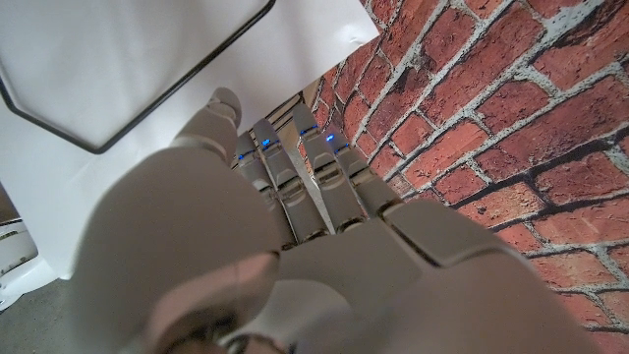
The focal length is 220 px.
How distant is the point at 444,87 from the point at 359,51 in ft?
0.69

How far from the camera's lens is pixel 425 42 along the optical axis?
38.8 cm

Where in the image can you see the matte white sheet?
[117, 68]

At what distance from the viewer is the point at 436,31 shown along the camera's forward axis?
367 millimetres

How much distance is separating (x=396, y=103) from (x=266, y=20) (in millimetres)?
416

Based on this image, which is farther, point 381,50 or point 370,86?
point 370,86

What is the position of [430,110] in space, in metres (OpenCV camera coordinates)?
(0.243, -0.133, 0.438)

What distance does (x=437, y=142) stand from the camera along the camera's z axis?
0.46 meters

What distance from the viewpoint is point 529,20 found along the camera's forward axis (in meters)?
0.28

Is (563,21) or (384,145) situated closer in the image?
(563,21)

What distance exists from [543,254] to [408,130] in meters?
0.32

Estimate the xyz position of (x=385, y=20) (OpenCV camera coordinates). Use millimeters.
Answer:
(149, -293, 428)

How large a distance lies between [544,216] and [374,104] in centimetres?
36.7

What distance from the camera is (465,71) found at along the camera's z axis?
14.35 inches

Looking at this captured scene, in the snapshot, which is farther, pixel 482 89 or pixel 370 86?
pixel 370 86

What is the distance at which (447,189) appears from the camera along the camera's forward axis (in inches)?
19.03

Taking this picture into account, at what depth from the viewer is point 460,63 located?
36.5cm

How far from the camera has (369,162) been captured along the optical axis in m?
0.64
